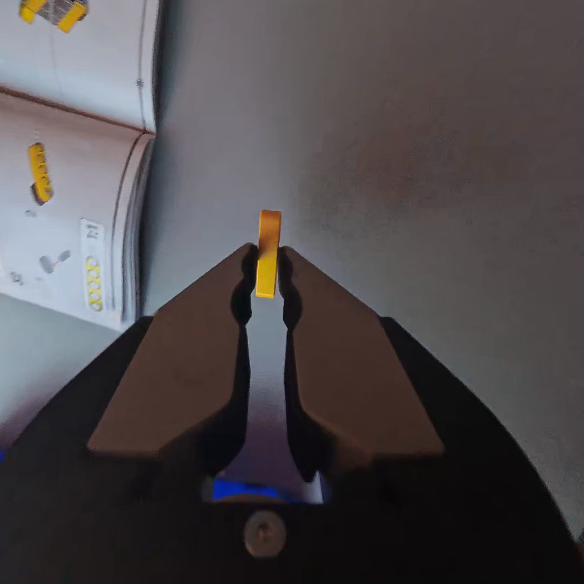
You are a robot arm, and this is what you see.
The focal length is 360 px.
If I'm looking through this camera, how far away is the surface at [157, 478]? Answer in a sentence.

The estimated depth of the surface at [157, 478] from the camera is 6.0 cm.

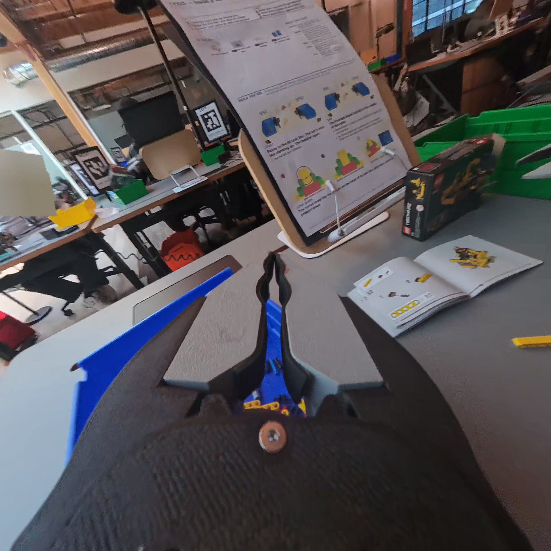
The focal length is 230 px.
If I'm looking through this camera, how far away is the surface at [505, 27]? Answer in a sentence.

The estimated depth of the surface at [505, 27] from the camera is 234.3 cm.

